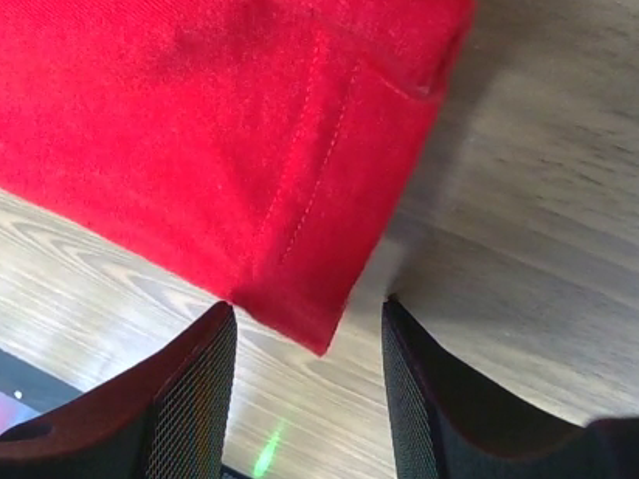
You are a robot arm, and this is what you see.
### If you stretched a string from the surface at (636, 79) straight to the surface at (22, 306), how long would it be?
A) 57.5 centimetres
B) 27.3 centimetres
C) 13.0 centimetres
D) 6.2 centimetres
B)

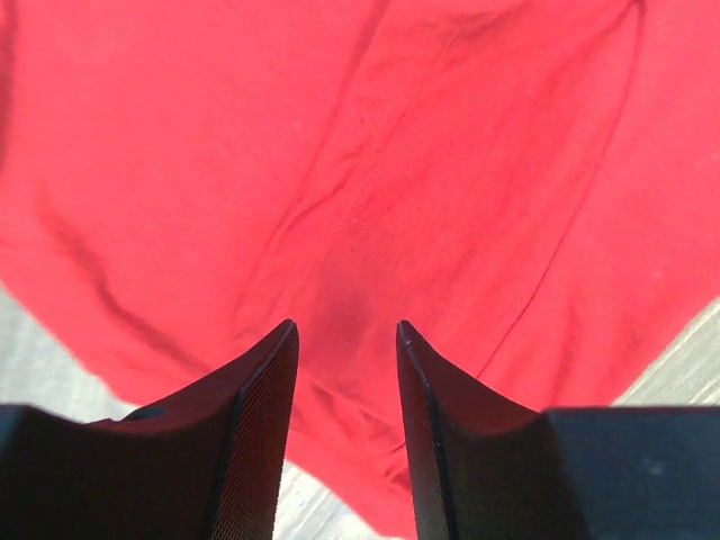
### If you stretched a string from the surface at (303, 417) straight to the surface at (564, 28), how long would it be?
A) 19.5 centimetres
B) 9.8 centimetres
A)

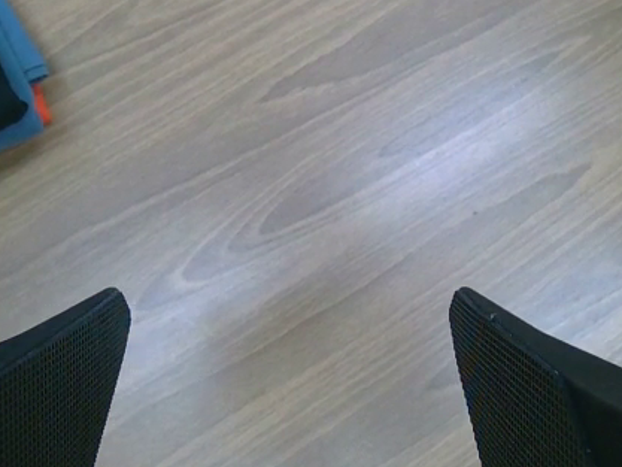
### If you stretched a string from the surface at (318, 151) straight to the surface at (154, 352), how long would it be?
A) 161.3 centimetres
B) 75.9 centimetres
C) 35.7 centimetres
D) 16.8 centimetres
D)

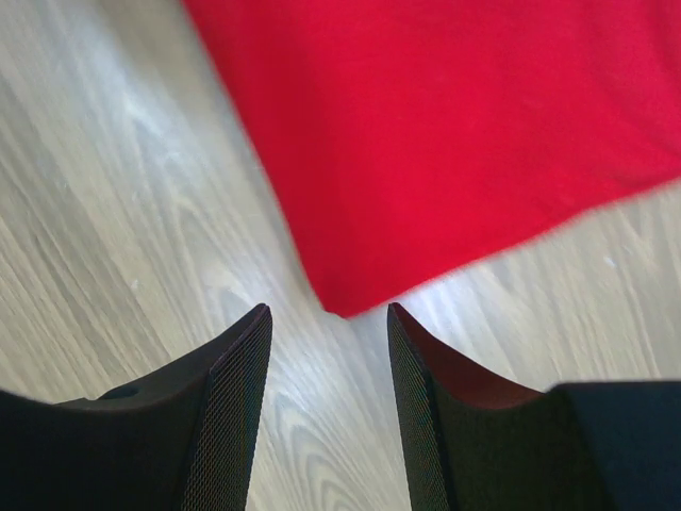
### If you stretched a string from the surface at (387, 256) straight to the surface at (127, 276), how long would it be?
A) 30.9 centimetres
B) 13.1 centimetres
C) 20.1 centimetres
B)

